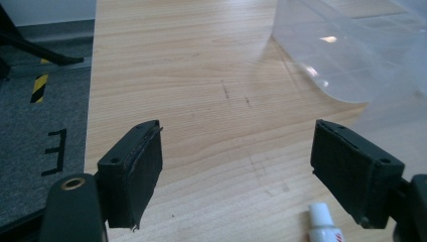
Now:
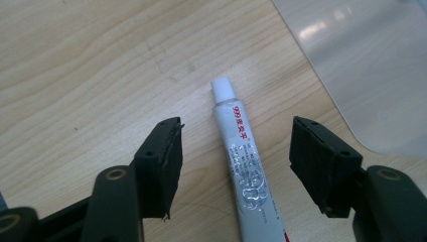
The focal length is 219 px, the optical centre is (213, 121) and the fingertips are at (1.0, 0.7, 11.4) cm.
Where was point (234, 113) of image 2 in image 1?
[336, 239]
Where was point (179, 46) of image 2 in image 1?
[277, 168]
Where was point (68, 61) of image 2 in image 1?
[184, 155]
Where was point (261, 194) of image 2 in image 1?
out of view
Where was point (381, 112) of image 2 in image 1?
out of view
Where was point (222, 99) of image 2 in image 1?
[321, 223]
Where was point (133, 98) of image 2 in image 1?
[231, 201]
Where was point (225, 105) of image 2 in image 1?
[325, 229]
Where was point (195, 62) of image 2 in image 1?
[290, 184]
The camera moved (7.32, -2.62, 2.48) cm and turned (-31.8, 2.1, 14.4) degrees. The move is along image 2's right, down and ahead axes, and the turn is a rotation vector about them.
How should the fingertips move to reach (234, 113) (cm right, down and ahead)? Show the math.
Same point in image 1: (336, 239)
Lens distortion: small
With the camera's turn undone = (336, 239) rotated by (31.8, -2.1, -14.4) degrees = (324, 79)
Shift in x = 324 - 234 = 90 px
Pixels from centre = 324 - 213 = 111 px
Depth = (focal length * move right - pixels from centre * move ahead) / shift = (219 * 7.32 - 111 * 2.48) / 90 = (1603.08 - 275.28) / 90 = 1327.8 / 90 = 14.8 cm
Right of the camera = (x - centre x) * depth / focal length = (234 - 213) * 14.8 / 219 = 1.4 cm
Down from the camera = (y - centre y) * depth / focal length = (113 - 121) * 14.8 / 219 = -0.5 cm
Offset = (right, down, depth) - fingertips = (1.4, -0.5, 14.8) - (1.0, 0.7, 11.4) = (0.4, -1.2, 3.4) cm
Between the fingers? no
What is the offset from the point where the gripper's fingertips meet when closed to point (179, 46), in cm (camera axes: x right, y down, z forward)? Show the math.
Same point in image 1: (277, 168)
Lens distortion: small
With the camera's turn undone = (277, 168) rotated by (31.8, -2.1, -14.4) degrees = (266, 26)
Shift in x = 266 - 179 = 87 px
Pixels from centre = 266 - 213 = 53 px
Depth = (focal length * move right - pixels from centre * move ahead) / shift = (219 * 7.32 - 53 * 2.48) / 87 = (1603.08 - 131.44) / 87 = 1471.64 / 87 = 16.9 cm
Right of the camera = (x - centre x) * depth / focal length = (179 - 213) * 16.9 / 219 = -2.6 cm
Down from the camera = (y - centre y) * depth / focal length = (46 - 121) * 16.9 / 219 = -5.8 cm
Offset = (right, down, depth) - fingertips = (-2.6, -5.8, 16.9) - (1.0, 0.7, 11.4) = (-3.6, -6.5, 5.5) cm
Between the fingers? no
